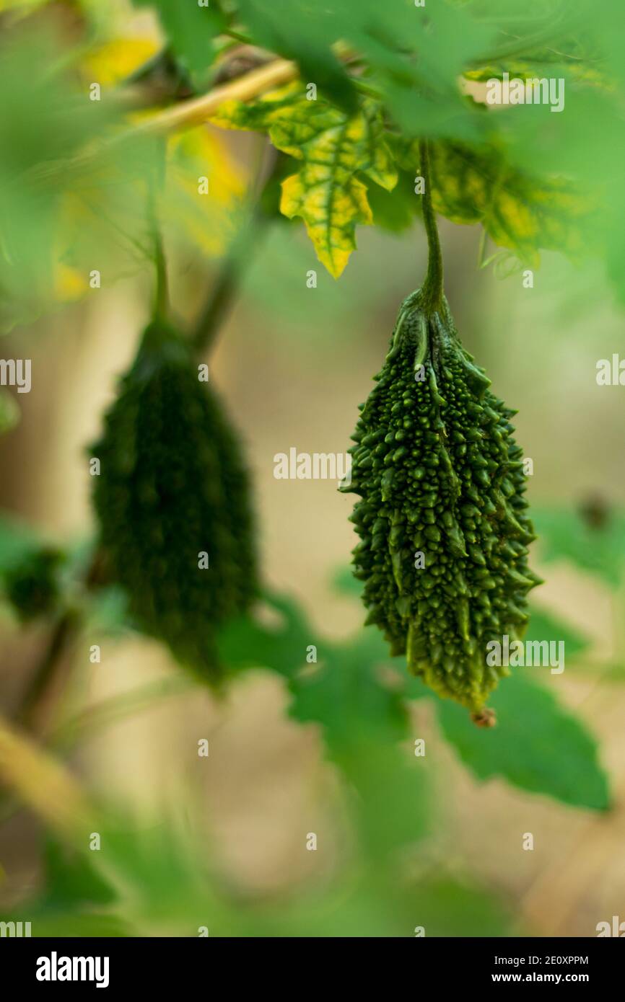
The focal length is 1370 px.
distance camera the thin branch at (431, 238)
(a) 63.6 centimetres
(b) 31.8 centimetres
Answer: (b) 31.8 centimetres
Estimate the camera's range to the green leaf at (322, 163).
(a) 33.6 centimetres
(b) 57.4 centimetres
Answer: (a) 33.6 centimetres
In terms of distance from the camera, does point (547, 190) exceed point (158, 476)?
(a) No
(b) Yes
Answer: (a) No
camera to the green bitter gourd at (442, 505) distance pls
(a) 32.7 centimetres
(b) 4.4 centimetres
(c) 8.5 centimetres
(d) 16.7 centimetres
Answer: (a) 32.7 centimetres
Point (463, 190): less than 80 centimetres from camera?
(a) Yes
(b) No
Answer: (a) Yes
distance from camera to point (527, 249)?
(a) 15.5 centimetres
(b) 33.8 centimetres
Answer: (b) 33.8 centimetres
